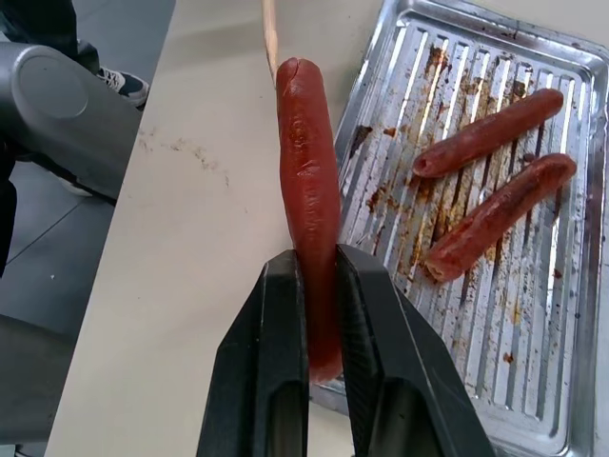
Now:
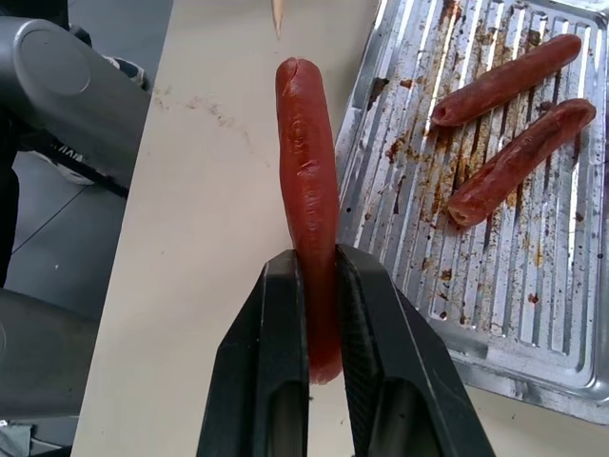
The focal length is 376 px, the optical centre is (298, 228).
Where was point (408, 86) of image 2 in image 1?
[392, 134]
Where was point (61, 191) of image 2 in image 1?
[61, 202]
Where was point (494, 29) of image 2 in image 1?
[479, 80]
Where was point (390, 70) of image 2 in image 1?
[374, 118]
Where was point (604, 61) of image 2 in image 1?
[587, 114]
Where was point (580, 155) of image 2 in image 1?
[561, 210]
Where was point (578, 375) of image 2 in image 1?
[550, 442]
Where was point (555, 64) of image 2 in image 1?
[537, 118]
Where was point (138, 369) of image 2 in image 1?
[102, 419]
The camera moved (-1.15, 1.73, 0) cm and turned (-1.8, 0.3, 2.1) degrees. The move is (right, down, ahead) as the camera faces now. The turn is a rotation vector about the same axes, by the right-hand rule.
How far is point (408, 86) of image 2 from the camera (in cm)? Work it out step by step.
Same point in image 1: (392, 134)
Lens distortion: small
With the camera's turn undone = (392, 134) rotated by (1.8, -0.3, -2.1) degrees = (387, 118)
Disparity in y = 118 - 86 = 32 px
Pixels from centre = 118 - 228 = -110 px
Depth = (focal length * move down - pixels from centre * move ahead) / disparity = (376 * 1.73 - (-110) * 0) / 32 = (650.48 - 0) / 32 = 650.48 / 32 = 20.3 cm
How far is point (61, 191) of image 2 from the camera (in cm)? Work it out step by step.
Same point in image 1: (61, 202)
Lens distortion: small
With the camera's turn undone = (61, 202) rotated by (1.8, -0.3, -2.1) degrees = (57, 199)
Disparity in y = 199 - 191 = 8 px, too small to triangulate
Depth by eye: about 93.9 cm
